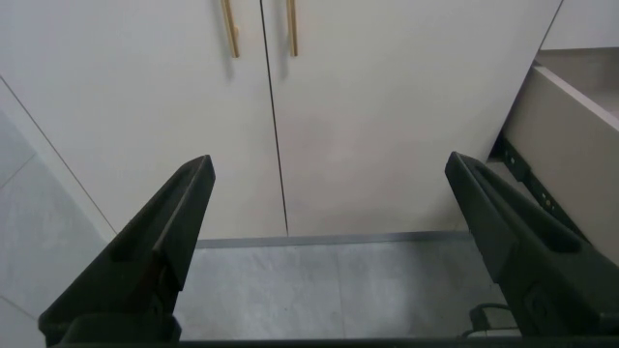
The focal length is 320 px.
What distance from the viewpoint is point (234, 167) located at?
0.54 m

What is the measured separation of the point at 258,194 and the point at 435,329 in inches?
17.72

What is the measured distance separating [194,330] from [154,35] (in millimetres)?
567

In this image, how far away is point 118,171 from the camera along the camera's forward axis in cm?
54.4

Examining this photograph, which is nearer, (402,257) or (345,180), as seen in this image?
(345,180)

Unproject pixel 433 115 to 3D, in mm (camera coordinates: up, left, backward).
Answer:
(94, -194, -477)

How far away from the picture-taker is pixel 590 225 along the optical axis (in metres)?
0.38

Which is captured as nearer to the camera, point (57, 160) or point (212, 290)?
point (57, 160)

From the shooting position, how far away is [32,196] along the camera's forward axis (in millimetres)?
507

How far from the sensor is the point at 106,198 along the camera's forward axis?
0.59 m

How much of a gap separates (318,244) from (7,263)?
57.6 centimetres

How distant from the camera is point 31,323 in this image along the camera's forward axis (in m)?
0.50

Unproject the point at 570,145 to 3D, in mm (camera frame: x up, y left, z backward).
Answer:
(40, -337, -393)

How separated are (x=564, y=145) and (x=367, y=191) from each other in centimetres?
30.1

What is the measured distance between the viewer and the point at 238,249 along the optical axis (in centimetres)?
79.0

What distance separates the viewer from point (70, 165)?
53.6 centimetres

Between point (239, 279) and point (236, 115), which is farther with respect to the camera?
point (239, 279)
